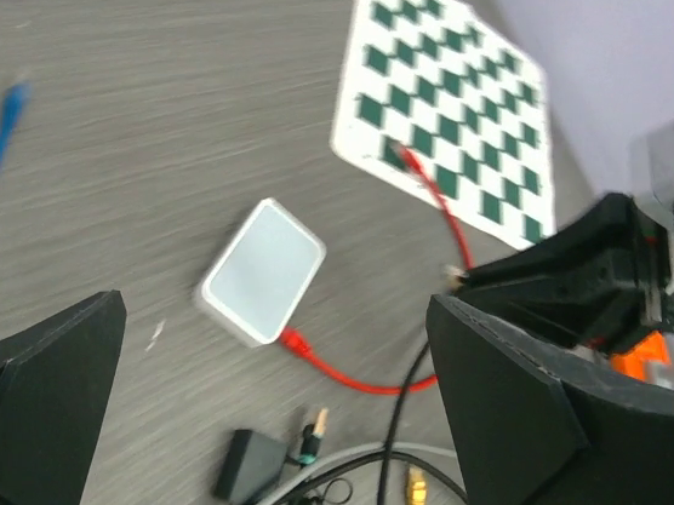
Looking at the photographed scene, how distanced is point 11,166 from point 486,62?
2.037 feet

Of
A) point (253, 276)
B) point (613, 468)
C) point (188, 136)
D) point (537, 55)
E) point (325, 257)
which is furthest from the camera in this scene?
point (537, 55)

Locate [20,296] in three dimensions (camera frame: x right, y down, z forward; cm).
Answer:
(-20.5, 2.9, 32.0)

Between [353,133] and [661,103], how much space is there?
1.546 feet

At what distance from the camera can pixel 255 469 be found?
0.355 meters

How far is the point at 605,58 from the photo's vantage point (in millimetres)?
772

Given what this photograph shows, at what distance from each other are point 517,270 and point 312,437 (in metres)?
0.188

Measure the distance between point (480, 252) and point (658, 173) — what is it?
35.6 cm

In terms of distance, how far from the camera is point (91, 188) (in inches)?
14.46

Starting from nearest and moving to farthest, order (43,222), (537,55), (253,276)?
(43,222), (253,276), (537,55)

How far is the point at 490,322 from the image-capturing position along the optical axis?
12.1 cm

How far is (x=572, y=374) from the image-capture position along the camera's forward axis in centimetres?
9.1

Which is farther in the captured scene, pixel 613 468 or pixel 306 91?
pixel 306 91

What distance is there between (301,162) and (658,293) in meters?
0.305

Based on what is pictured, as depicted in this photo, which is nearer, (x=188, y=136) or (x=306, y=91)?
(x=188, y=136)

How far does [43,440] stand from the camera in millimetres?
95

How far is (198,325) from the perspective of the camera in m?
0.386

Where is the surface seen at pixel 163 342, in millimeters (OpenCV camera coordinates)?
(-125, 64, 367)

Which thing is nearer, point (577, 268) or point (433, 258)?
point (577, 268)

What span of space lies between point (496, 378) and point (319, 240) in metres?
0.376

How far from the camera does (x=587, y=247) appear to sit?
12.78 inches

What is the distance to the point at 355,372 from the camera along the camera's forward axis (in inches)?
18.02

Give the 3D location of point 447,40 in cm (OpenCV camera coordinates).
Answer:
(14.4, -27.9, 69.7)
